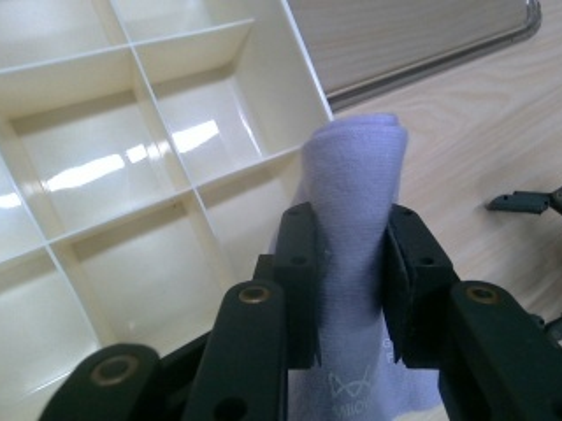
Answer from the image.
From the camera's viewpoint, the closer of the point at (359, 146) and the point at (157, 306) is the point at (359, 146).
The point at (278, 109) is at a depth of 0.194 meters.
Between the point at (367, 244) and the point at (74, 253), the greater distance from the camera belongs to the point at (74, 253).
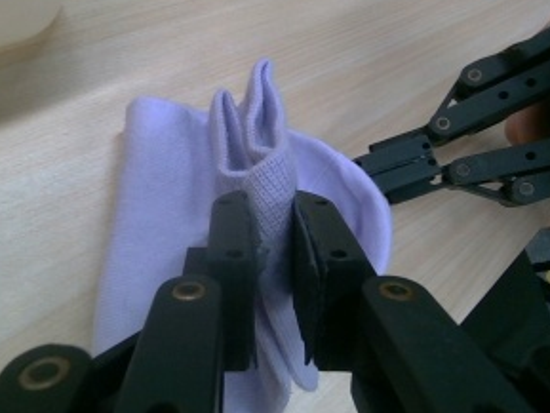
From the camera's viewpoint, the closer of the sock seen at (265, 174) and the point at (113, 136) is the sock seen at (265, 174).
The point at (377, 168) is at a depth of 0.172 meters.
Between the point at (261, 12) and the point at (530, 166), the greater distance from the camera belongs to the point at (261, 12).
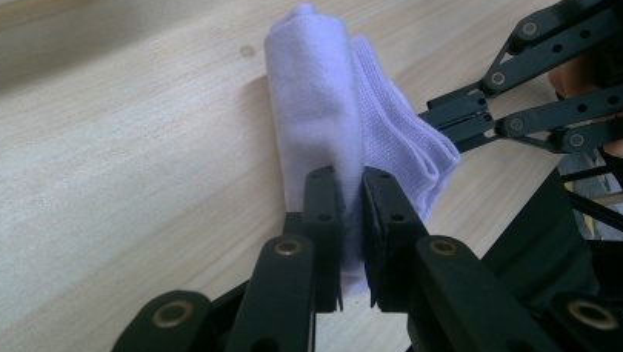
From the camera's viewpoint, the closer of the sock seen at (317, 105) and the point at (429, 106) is the sock seen at (317, 105).
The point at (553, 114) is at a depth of 0.129 meters.
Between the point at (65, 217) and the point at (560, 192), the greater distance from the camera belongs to the point at (560, 192).
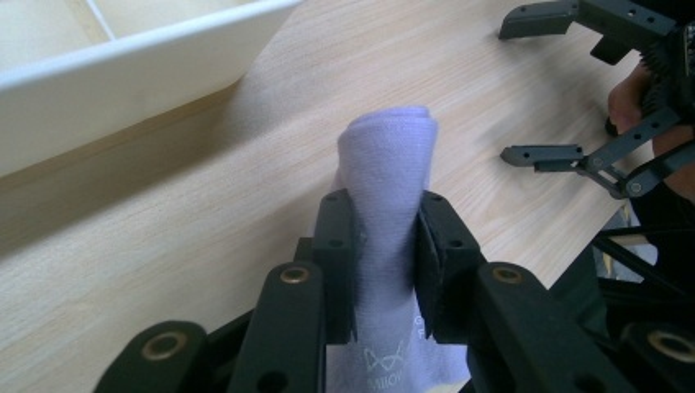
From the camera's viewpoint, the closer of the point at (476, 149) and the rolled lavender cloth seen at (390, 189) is the rolled lavender cloth seen at (390, 189).
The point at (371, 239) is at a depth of 0.094 meters.
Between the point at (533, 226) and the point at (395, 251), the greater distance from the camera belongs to the point at (533, 226).
